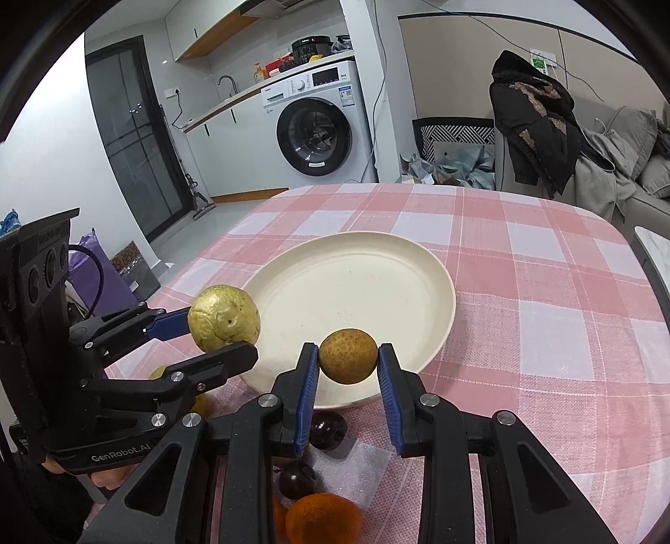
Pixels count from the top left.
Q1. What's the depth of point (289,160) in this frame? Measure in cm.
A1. 140.2cm

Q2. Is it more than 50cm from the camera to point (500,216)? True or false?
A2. False

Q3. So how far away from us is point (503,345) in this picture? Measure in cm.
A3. 17.1cm

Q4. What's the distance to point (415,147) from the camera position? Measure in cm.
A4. 141.2cm

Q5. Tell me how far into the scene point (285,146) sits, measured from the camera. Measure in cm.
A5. 134.8cm

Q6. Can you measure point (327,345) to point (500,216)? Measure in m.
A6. 0.318m

